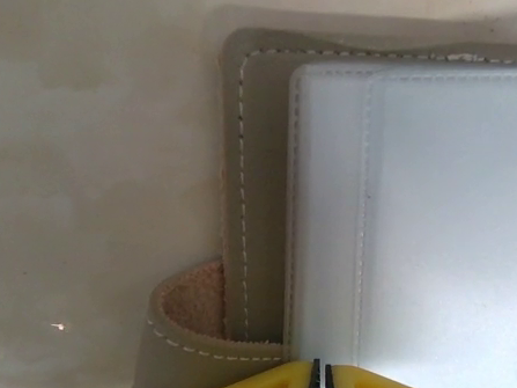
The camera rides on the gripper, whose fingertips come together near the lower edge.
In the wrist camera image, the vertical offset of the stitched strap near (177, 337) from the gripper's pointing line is 2cm up.
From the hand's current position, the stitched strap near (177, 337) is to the left.
